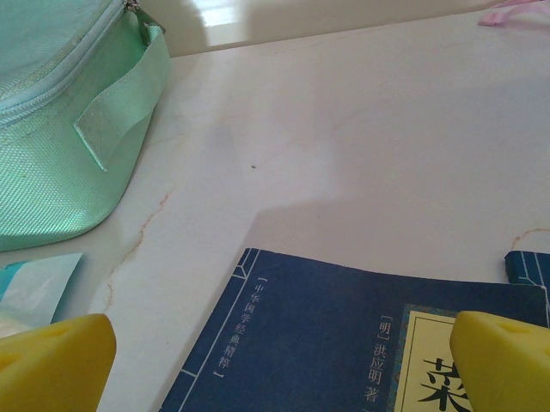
what's the real distance the navy book located at [327, 342] to point [352, 336]
Give it in centimetres. Number only.
1.1
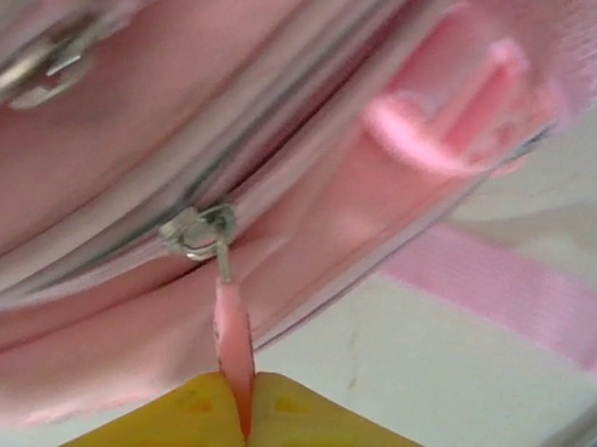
what's the real distance point [553, 397] to point [525, 194]
Give it in centimetres. Number only.
7.2
